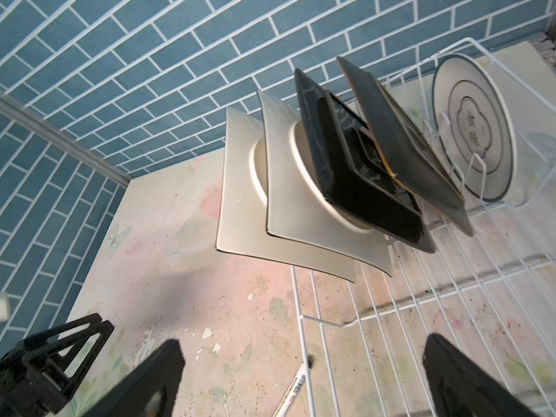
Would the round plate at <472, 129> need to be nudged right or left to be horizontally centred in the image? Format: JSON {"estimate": "left"}
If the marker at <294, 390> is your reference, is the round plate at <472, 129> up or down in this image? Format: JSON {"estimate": "up"}
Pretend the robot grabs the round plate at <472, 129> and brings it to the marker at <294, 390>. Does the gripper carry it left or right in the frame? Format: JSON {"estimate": "left"}
